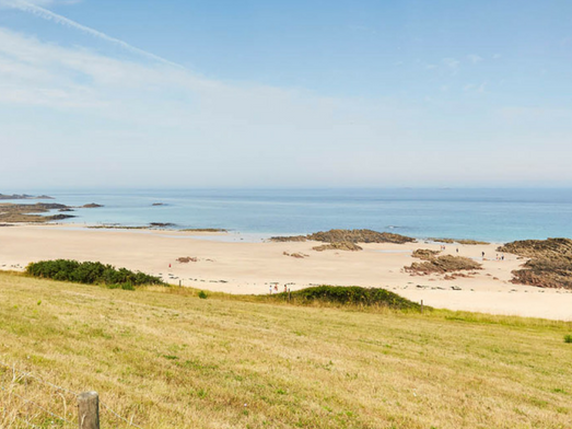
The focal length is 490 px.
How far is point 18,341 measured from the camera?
12603 millimetres

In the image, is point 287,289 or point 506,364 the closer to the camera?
point 506,364

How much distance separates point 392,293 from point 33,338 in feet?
99.4

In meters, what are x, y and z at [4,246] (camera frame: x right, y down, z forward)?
(-43.67, 5.12, 70.88)

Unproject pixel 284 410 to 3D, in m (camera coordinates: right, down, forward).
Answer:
(-0.13, 4.23, 10.99)

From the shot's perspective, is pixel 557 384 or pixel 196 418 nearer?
pixel 196 418

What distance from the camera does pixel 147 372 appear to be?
1212 cm

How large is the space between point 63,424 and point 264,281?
46.7m

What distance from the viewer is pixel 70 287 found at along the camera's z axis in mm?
29172

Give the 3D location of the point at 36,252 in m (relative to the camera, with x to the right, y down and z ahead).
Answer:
(-35.63, 5.45, 65.68)

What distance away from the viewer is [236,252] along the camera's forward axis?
248 ft

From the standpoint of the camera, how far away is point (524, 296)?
2089 inches

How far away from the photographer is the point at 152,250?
73.9 metres

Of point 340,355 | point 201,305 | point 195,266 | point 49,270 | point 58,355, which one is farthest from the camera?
point 195,266

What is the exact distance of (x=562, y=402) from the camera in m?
15.6

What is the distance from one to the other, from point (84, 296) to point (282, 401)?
1640 cm

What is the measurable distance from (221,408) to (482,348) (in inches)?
643

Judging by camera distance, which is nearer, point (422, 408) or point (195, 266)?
point (422, 408)

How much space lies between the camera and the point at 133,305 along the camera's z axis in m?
23.0

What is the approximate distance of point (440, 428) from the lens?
11.5m

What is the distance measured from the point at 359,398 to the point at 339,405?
904 mm

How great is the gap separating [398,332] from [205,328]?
10.7 metres

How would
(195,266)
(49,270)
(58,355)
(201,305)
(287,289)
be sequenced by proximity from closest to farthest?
(58,355)
(201,305)
(49,270)
(287,289)
(195,266)
